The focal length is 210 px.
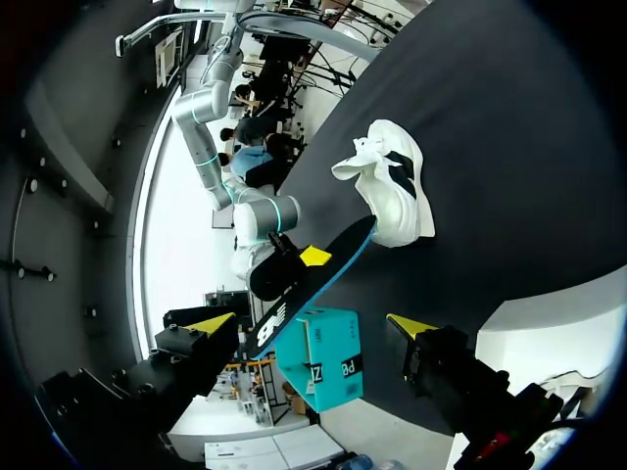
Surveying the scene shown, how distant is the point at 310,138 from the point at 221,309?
8.179ft

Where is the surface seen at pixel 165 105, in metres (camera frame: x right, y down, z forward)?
(-2.838, -2.613, 2.597)

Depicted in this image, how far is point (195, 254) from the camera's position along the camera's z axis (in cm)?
292.2

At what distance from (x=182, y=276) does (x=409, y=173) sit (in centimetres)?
335.1

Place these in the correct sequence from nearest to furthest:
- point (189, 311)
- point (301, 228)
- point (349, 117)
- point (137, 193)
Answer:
1. point (349, 117)
2. point (301, 228)
3. point (189, 311)
4. point (137, 193)

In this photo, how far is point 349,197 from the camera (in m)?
0.59

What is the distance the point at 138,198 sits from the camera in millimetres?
2248

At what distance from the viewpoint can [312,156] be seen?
0.81 m

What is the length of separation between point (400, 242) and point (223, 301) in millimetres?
2722

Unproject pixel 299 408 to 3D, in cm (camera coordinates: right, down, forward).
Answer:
(-19.8, 271.1, 250.6)

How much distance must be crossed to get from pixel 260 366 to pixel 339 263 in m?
2.96

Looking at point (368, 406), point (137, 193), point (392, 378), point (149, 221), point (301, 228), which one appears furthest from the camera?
point (149, 221)

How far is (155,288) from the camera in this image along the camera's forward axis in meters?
2.52

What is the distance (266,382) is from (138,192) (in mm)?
3775

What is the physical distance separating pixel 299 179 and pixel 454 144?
74.5cm

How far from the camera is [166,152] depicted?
9.692 feet

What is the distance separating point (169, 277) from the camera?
267.0 centimetres

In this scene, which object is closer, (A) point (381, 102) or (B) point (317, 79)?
(A) point (381, 102)

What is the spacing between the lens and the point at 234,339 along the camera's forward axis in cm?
9.3

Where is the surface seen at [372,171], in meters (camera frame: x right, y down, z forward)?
(0.112, -0.125, 0.355)

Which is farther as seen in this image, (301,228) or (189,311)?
(189,311)

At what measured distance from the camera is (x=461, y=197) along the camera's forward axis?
278 mm

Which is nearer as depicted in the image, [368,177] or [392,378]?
[368,177]
